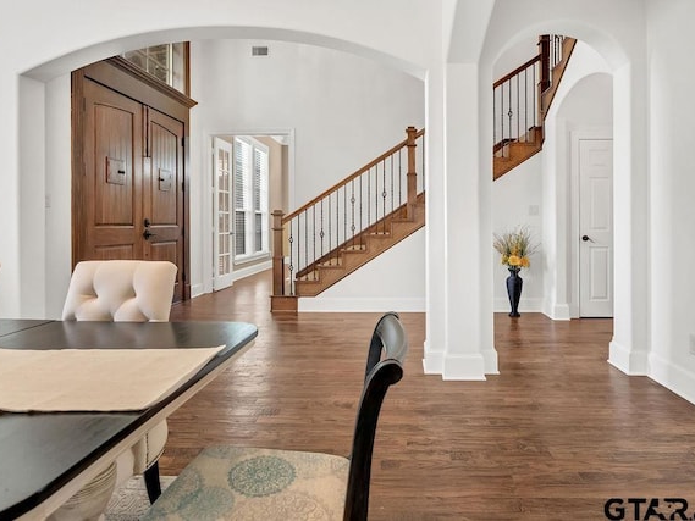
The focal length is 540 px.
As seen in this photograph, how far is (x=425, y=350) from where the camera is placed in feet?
12.9

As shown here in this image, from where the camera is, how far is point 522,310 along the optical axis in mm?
6454

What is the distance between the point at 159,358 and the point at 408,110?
7173mm

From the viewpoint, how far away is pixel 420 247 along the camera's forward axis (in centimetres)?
664

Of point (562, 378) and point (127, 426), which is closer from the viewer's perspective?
point (127, 426)

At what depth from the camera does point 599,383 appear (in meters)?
3.55

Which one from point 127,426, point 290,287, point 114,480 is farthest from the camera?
point 290,287

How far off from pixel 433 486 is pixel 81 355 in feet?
4.71

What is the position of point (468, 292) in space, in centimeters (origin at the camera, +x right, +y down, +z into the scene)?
(83, 22, 372)

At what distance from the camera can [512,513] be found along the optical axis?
1923 millimetres

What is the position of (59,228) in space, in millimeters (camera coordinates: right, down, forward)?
(-2344, -258, 4348)

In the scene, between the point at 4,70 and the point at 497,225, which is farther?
the point at 497,225

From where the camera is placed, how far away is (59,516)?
1165mm

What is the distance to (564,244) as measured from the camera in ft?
19.5

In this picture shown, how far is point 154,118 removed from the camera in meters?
6.13

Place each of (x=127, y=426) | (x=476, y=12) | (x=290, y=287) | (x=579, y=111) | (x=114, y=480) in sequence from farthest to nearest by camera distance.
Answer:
(x=290, y=287) > (x=579, y=111) > (x=476, y=12) > (x=114, y=480) > (x=127, y=426)

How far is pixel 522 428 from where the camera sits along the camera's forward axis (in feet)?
8.98

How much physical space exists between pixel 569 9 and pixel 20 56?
3.79 m

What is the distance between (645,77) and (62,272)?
183 inches

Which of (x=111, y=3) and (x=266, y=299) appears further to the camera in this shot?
(x=266, y=299)

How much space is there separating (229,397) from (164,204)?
12.6 ft

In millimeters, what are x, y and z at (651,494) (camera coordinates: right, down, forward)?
(1139, 879, 2057)

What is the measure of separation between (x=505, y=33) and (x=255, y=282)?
690cm
